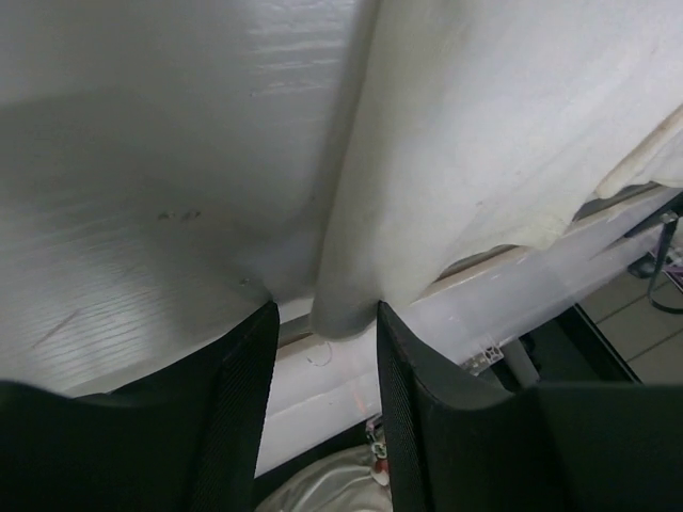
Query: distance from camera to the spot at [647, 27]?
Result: About 10.6 centimetres.
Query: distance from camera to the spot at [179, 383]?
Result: About 7.7 centimetres.
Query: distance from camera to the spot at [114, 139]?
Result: About 6.4 centimetres.
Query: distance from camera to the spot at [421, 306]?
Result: About 21.1 centimetres.
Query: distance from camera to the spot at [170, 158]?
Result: About 7.3 centimetres.
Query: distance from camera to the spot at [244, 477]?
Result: About 9.5 centimetres.
